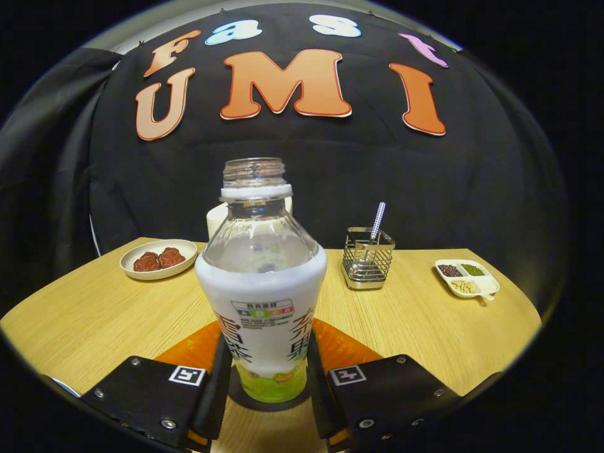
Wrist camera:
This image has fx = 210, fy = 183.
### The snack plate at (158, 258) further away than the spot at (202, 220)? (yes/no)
No.

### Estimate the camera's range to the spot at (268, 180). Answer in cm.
7.9 cm.

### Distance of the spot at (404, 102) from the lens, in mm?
405 mm.

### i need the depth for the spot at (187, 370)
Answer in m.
0.056 m.

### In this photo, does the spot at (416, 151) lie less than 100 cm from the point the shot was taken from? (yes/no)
Yes.

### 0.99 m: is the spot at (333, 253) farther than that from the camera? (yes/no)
No.

